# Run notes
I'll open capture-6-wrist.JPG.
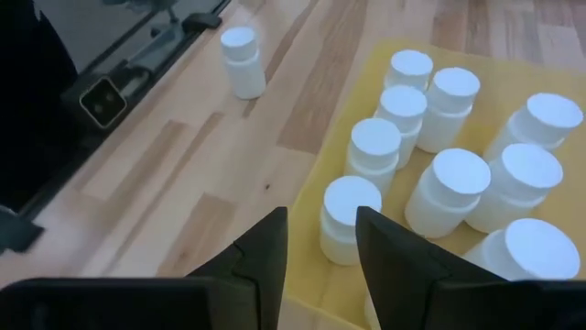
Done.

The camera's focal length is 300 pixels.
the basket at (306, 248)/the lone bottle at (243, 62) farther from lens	lone bottle
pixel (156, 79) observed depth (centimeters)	38.2
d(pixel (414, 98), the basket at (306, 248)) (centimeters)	14.6
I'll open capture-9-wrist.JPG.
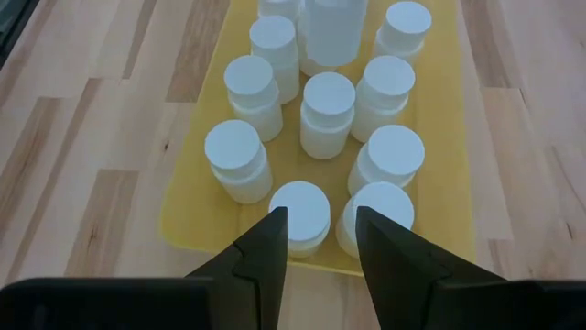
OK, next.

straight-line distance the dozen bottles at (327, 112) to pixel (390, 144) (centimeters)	4.6
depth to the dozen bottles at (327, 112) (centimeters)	19.9
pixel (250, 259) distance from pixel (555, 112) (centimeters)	33.9
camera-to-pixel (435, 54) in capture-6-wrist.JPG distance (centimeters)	28.0
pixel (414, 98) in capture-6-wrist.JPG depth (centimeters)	23.2
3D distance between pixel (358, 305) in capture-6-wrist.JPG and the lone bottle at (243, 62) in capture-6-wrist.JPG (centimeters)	25.0
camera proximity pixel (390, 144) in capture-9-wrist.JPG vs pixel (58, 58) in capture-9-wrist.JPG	pixel (390, 144) in capture-9-wrist.JPG
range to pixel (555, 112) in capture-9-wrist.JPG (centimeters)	27.7
